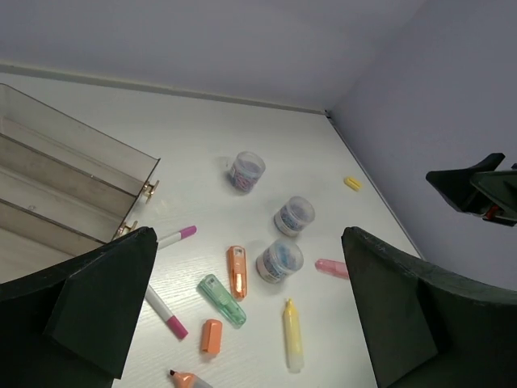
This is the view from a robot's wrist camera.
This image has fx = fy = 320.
> Say whether the orange cap located at (x=212, y=329) is left of the gripper. (Y/N)
Y
> Sideways distance, fingertips to the orange marker located at (x=236, y=252)? (in millimetres)
32 to the left
